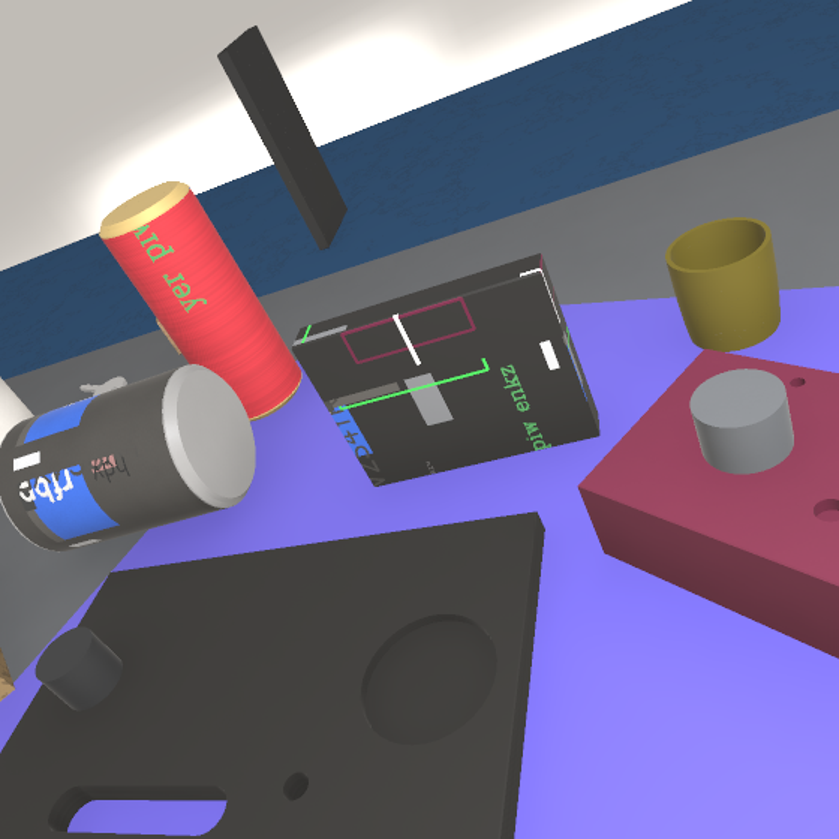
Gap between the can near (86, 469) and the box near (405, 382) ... 0.073 m
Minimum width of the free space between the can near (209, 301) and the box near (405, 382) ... 0.105 m
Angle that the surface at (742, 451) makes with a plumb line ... 0°
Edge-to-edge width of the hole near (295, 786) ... 0.009 m
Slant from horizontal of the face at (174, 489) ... 90°
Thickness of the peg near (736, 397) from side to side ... 0.028 m
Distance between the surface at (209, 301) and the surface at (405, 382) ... 0.148 m
